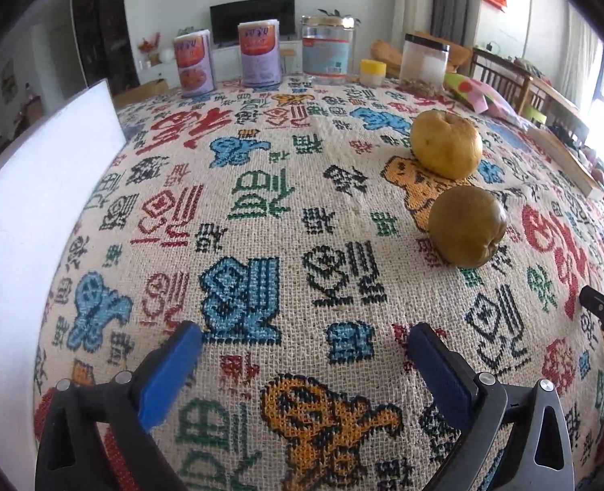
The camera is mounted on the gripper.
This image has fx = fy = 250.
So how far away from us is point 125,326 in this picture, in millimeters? Approx. 110 millimeters.
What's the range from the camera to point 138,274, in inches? Approx. 5.2 inches.
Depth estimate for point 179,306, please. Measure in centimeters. Approx. 12.0 centimeters.
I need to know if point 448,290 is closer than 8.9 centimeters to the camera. No.
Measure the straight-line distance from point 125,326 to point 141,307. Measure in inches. Approx. 0.6 inches.
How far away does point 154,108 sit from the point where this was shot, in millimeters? Approx. 339 millimeters.
